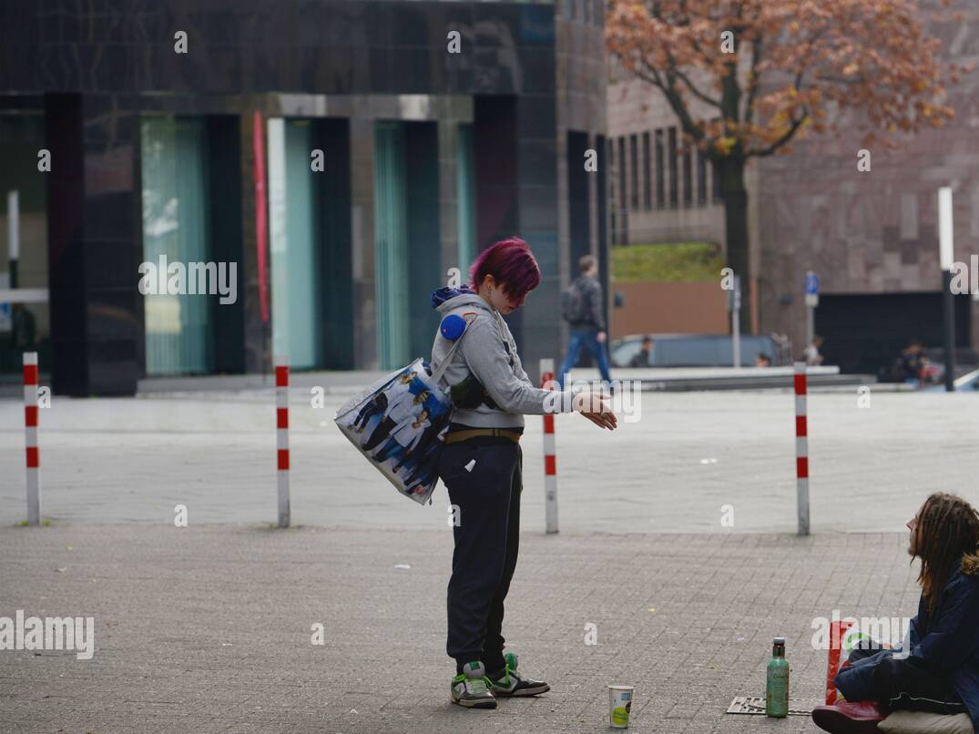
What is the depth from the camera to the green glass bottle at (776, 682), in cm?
751.2
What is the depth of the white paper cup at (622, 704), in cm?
735.2
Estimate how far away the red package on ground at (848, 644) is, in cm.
768.8
